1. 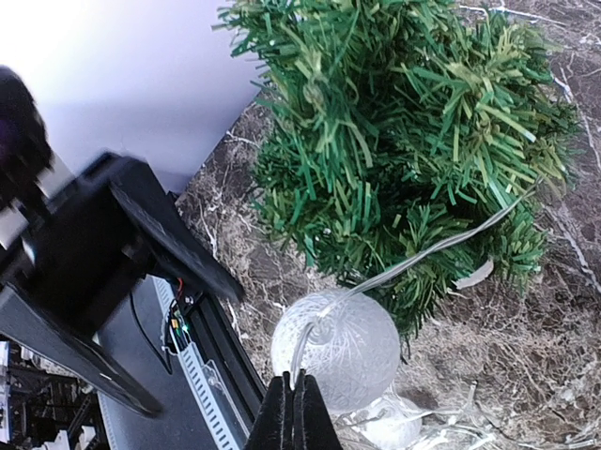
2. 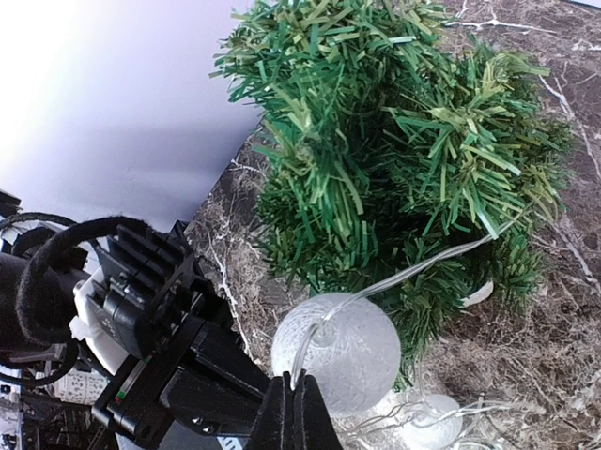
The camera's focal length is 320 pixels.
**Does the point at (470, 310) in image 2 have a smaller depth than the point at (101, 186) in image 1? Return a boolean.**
false

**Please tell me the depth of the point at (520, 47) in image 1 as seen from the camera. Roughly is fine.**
0.07 meters

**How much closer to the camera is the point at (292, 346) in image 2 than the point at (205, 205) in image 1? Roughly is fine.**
0.48 meters

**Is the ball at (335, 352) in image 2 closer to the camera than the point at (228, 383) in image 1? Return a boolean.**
true

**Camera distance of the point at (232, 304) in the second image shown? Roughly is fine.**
0.49 meters

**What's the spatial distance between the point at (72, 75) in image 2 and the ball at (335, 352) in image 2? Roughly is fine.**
0.63 meters

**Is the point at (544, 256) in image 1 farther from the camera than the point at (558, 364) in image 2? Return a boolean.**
true

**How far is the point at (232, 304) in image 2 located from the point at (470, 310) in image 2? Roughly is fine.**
0.35 meters

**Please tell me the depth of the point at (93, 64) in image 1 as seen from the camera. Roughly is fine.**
0.46 meters

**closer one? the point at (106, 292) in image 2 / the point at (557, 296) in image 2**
the point at (106, 292) in image 2

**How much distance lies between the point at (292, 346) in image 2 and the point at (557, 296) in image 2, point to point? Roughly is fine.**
0.26 meters

